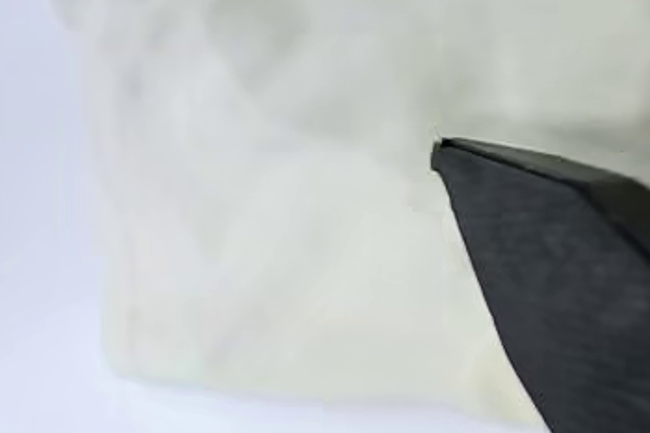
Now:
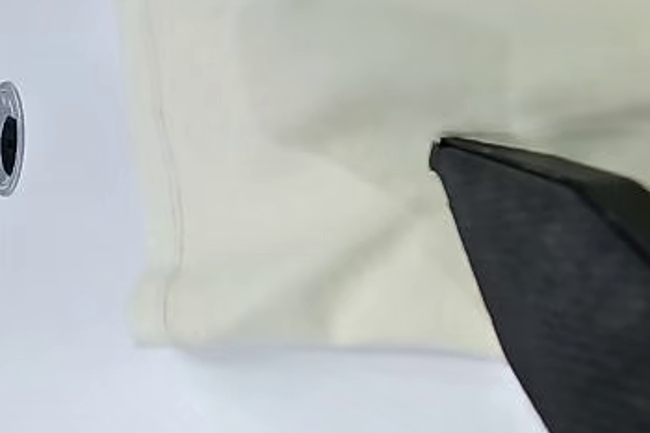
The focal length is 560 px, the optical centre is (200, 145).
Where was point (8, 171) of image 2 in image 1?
out of view
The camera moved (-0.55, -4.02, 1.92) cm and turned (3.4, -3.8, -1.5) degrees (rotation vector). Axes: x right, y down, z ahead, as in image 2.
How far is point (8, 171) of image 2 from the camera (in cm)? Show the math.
Same point in image 1: out of view, so can't triangulate
Estimated depth ≈ 34.5 cm
